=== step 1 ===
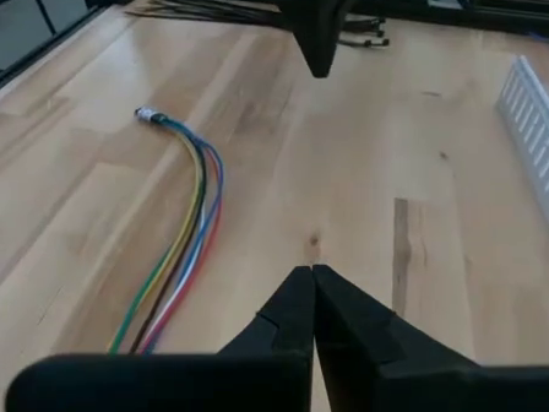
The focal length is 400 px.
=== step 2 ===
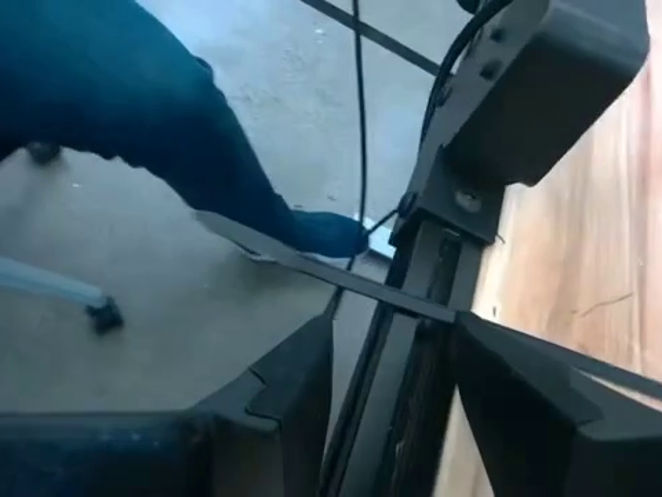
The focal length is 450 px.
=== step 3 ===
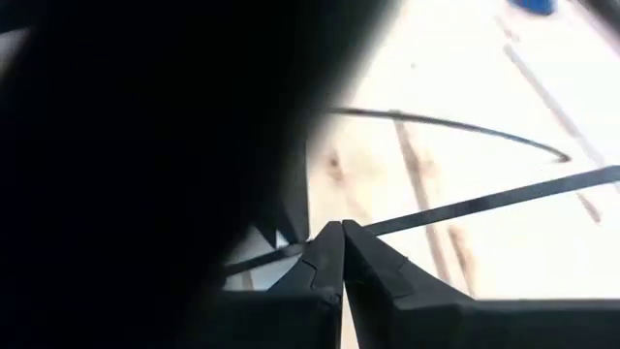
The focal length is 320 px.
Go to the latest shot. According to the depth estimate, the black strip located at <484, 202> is 21.1 cm from the camera.
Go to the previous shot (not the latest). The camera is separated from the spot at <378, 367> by 9.6 cm.
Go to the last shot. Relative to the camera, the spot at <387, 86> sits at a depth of 26.2 cm.
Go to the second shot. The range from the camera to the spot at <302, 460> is 7.1 cm.
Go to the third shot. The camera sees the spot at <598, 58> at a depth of 36.4 cm.
